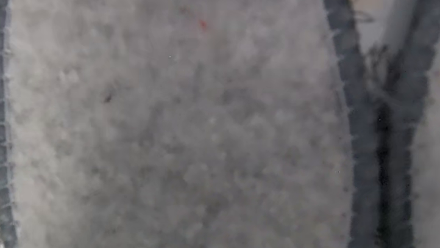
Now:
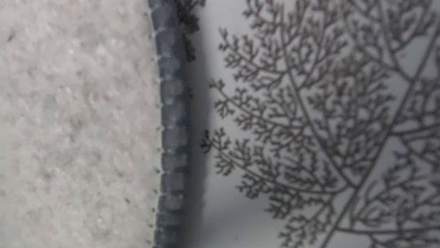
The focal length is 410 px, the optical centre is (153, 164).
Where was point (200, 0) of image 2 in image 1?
out of view
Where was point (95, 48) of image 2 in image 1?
moved
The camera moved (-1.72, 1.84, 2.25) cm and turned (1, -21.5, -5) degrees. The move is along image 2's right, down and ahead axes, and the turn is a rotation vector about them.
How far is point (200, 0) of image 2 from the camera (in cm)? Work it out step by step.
Match in image 1: out of view, so can't triangulate
Estimated depth: about 8.6 cm
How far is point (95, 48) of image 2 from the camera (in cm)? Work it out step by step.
Match in image 1: it moved, so can't triangulate
Estimated depth: about 9.5 cm
